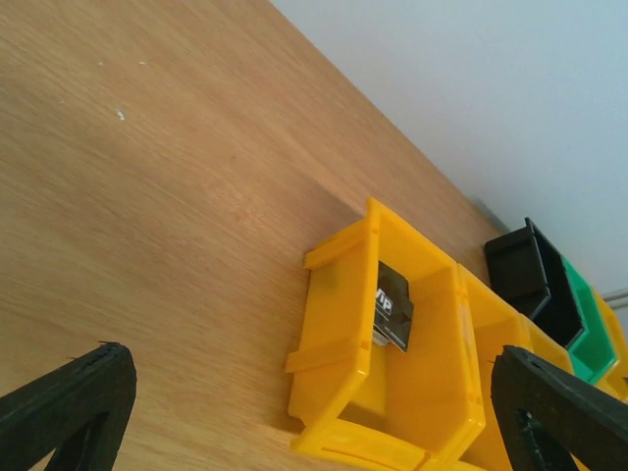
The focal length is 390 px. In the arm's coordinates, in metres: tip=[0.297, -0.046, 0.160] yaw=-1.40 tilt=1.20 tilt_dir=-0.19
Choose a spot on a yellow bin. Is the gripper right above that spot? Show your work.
Yellow bin: at (378, 407)
Where the gripper would land: (106, 428)
Gap right in the picture ≈ 0.205 m
Gap up in the picture ≈ 0.038 m
Picture right, in the arm's axes = (cos(yaw), sin(yaw)) = (cos(-1.40), sin(-1.40)) = (0.170, -0.985)
Picture up, in the arm's axes = (-sin(yaw), cos(yaw)) = (0.985, 0.170)
Move = gap right * picture right + gap up * picture up = 0.205 * (0.170, -0.985) + 0.038 * (0.985, 0.170) = (0.072, -0.195) m
Target = tip + move = (0.297, -0.046) + (0.072, -0.195) = (0.369, -0.241) m
Distance to move = sqrt(0.072^2 + (-0.195)^2) = 0.208 m
Lined up (within 0.02 m)? 0.208 >= 0.02, so no
